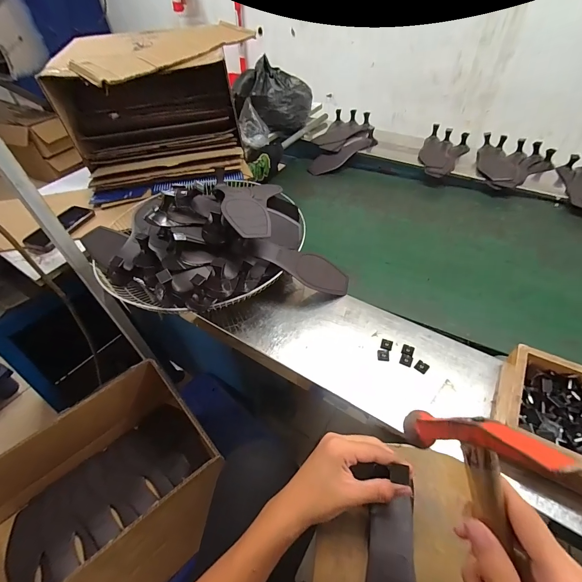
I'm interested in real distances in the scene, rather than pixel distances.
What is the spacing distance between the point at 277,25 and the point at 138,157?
1.784 m

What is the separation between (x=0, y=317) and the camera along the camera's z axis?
82.7cm

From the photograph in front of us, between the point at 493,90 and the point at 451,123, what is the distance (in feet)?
0.749

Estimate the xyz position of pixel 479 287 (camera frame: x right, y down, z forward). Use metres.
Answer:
(0.396, -0.007, 0.665)

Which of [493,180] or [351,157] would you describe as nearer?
[493,180]

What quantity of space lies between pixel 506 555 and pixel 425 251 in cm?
64.6

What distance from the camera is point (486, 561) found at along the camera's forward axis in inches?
8.41

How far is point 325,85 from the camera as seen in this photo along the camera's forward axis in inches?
85.31

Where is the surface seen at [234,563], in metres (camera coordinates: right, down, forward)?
(-0.056, 0.269, 0.312)

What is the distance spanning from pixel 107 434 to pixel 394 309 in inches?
30.70

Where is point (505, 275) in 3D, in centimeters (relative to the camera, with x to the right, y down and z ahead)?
(45.7, -3.4, 67.5)

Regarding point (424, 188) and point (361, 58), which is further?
point (361, 58)

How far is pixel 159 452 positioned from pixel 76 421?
0.211 meters

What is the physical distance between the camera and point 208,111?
1.036 meters

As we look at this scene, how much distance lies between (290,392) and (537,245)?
0.810 m

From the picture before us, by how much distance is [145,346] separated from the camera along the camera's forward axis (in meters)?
1.017

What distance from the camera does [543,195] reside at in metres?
0.882

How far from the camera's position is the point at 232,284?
52.9 cm

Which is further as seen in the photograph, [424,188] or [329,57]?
[329,57]

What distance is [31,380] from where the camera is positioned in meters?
1.065

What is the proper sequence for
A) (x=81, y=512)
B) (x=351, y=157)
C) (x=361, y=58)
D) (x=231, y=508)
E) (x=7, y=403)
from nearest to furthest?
(x=231, y=508) → (x=81, y=512) → (x=351, y=157) → (x=7, y=403) → (x=361, y=58)

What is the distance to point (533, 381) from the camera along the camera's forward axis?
0.453 metres

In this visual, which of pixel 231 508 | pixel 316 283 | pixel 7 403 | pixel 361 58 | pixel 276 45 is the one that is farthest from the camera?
pixel 276 45
